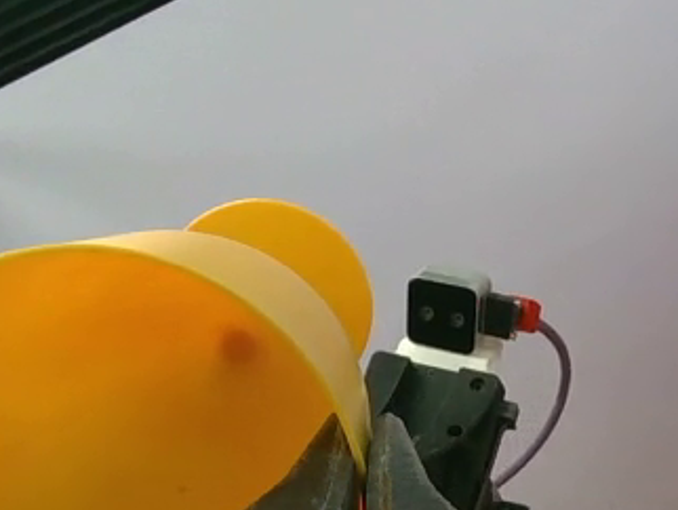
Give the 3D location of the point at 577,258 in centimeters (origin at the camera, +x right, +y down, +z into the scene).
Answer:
(24.6, 0.3, 83.0)

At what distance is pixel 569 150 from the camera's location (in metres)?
0.831

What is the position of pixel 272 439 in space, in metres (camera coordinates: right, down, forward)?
(-0.015, 0.041, 0.180)

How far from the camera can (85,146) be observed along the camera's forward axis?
0.931 metres

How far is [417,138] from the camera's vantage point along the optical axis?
0.861 meters

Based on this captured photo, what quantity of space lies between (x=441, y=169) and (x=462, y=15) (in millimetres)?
157

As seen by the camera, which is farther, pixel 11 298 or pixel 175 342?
pixel 175 342

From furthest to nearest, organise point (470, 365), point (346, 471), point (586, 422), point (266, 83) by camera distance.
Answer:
point (266, 83) → point (586, 422) → point (470, 365) → point (346, 471)

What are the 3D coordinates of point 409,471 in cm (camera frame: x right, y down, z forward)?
(1.0, 3.0, 11.1)

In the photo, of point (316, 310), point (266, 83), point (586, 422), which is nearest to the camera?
point (316, 310)

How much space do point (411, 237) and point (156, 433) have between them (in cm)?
69.8

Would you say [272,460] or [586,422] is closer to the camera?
[272,460]

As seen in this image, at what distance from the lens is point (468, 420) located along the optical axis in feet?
1.250

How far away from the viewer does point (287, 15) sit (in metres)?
0.887

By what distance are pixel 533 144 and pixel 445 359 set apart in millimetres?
457

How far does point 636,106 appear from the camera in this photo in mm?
819

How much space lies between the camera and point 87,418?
0.556 feet

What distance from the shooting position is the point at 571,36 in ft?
2.726

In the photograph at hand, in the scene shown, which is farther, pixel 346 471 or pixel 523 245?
pixel 523 245

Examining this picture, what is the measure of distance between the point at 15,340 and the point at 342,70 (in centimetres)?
75.5

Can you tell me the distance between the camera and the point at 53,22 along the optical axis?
325.5cm

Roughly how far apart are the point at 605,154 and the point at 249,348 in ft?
2.343

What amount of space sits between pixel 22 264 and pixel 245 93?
0.776 metres
